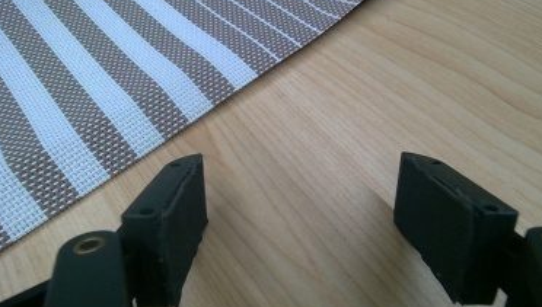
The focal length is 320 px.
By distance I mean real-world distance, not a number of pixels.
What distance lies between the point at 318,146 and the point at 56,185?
0.096 m

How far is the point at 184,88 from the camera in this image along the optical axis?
13.4cm

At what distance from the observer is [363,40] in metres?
0.150

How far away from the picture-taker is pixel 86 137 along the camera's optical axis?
4.82 inches

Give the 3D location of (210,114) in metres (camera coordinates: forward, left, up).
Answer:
(0.129, 0.024, 0.016)

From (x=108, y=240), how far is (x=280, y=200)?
0.195 ft

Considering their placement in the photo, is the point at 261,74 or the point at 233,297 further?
the point at 261,74

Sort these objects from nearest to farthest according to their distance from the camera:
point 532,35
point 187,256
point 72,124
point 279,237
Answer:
point 187,256
point 279,237
point 72,124
point 532,35

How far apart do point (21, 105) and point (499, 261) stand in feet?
0.554

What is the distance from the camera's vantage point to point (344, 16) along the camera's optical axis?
0.157 metres

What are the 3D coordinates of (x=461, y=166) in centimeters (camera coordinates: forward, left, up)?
(11.5, -7.0, -0.5)

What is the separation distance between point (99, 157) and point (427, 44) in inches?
5.93

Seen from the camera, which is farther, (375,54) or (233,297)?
(375,54)

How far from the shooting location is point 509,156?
0.382 feet

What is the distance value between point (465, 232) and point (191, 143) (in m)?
0.093

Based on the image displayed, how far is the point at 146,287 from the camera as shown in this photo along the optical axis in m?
0.064

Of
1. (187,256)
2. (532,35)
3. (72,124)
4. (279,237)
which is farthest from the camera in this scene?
(532,35)

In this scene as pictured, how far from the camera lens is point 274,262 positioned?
0.099 meters

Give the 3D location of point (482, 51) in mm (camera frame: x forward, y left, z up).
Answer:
(145, -98, 47)

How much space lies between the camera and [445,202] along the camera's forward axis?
70mm

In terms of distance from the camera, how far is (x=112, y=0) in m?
0.165

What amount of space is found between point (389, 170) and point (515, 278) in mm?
57

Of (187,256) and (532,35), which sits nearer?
(187,256)
